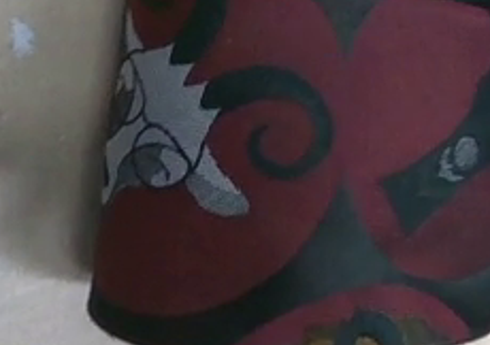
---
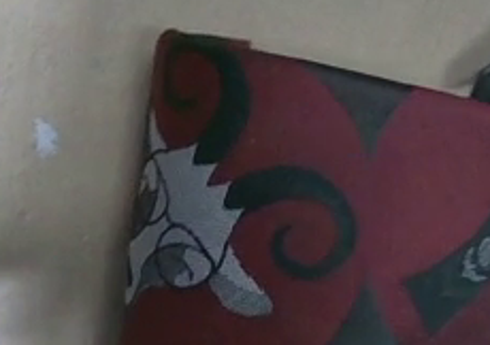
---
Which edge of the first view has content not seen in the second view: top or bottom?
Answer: bottom
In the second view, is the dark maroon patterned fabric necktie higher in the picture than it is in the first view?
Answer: no
